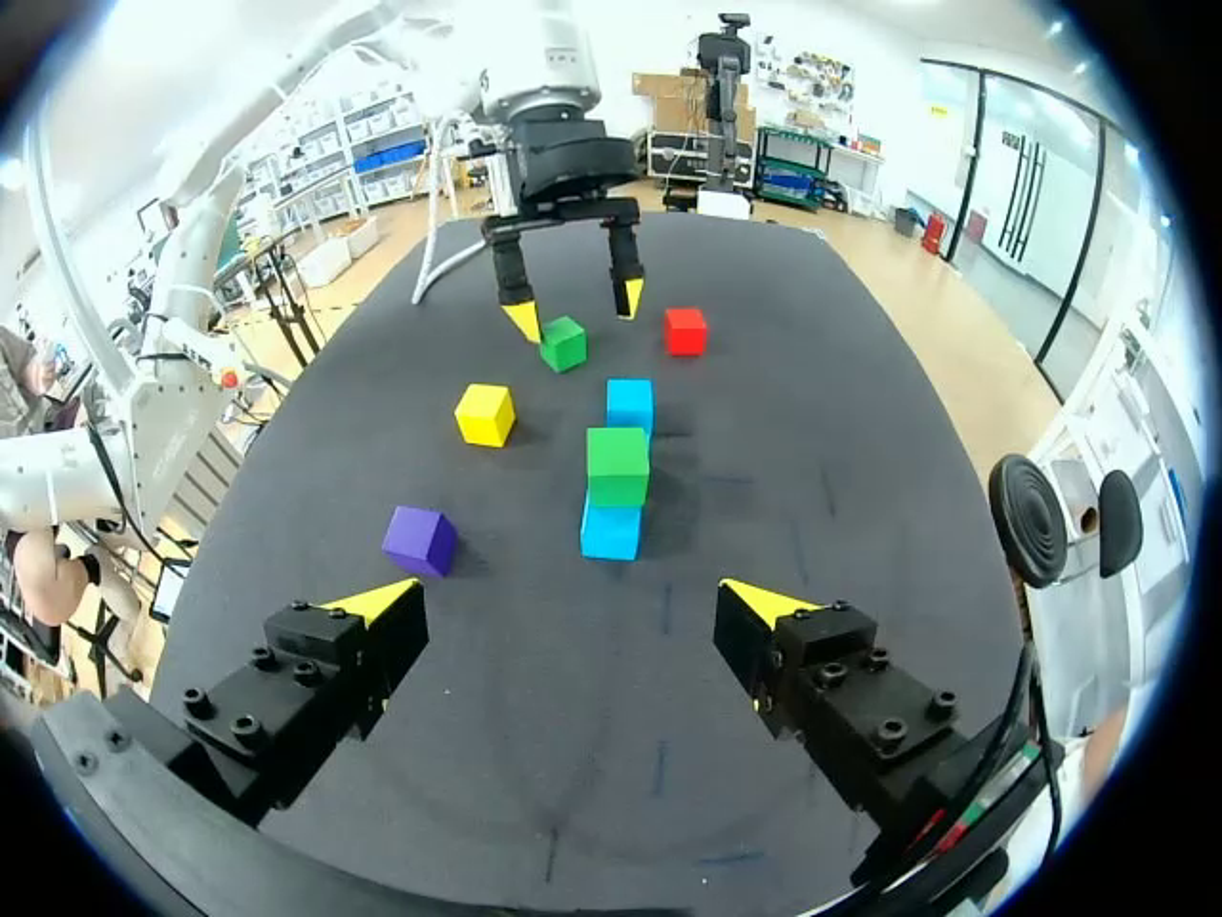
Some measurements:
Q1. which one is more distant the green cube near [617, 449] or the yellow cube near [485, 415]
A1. yellow cube

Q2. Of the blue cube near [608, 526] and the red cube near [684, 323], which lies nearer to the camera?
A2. blue cube

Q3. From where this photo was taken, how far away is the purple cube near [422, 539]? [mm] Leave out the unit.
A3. 202

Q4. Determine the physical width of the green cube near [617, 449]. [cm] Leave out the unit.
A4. 2.8

